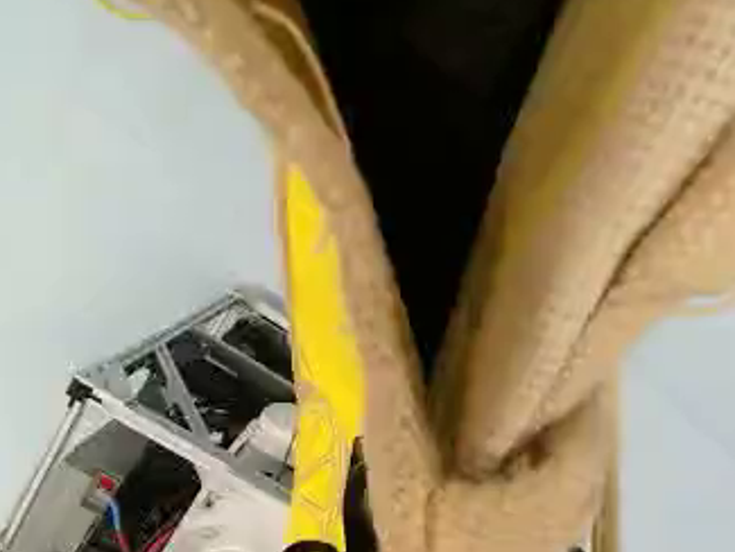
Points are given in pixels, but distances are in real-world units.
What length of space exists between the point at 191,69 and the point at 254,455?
0.758 meters

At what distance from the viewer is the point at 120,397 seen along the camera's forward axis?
552 millimetres

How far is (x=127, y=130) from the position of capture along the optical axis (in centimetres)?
112.1

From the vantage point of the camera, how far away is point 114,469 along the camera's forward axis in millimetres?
702

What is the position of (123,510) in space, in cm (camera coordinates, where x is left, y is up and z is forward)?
(31.0, -29.9, 69.9)

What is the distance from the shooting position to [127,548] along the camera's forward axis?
68.9 centimetres

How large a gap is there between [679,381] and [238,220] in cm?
98.2

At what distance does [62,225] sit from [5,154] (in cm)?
16.2

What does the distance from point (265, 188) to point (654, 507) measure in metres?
1.101

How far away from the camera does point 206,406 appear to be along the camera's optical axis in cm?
73.3

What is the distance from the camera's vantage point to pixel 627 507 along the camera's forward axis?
1.135m

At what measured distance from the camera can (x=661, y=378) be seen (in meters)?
1.083

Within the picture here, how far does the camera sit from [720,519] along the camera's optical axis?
111.5cm

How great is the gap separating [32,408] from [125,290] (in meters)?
0.363

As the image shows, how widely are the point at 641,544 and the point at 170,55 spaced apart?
1430mm

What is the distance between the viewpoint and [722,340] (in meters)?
1.055

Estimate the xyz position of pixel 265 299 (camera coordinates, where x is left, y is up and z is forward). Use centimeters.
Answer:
(20.8, -5.1, 114.6)

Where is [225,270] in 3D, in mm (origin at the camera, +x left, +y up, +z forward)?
(289, 9, 1151)
